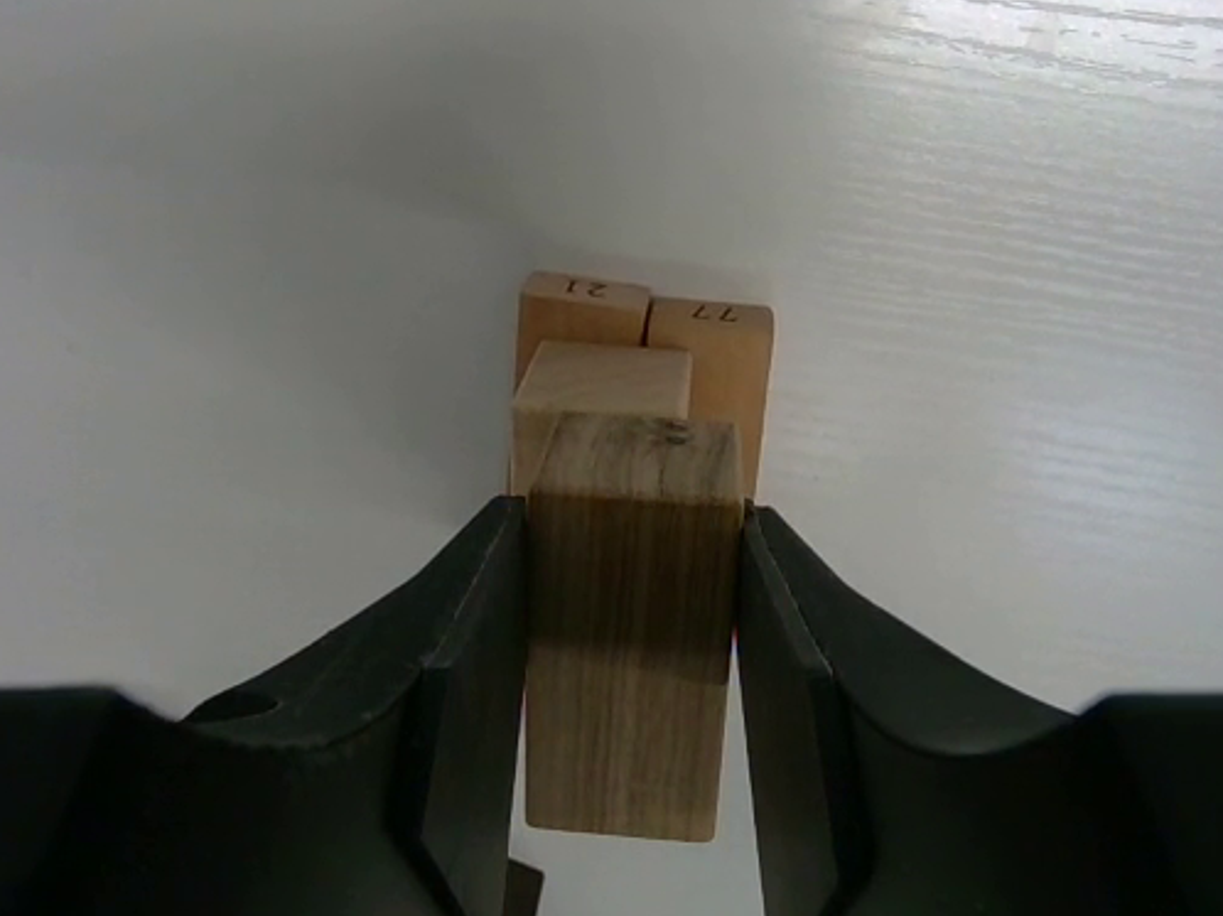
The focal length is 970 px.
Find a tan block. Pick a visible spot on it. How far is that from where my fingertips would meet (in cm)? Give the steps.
Where the fingertips would meet: at (625, 523), depth: about 14.9 cm
Tan block: at (634, 504), depth: about 13.1 cm
Ahead = object depth - fingertip depth = 13.1 - 14.9 = -1.8 cm
Right of the fingertips: about 0.2 cm
Down from the fingertips: about -0.5 cm
Total distance = sqrt(ahead^2 + right^2 + down^2) = sqrt((-1.8)^2 + 0.2^2 + (-0.5)^2) = 1.9 cm
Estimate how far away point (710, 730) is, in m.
0.14
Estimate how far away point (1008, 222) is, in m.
0.18
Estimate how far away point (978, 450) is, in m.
0.20
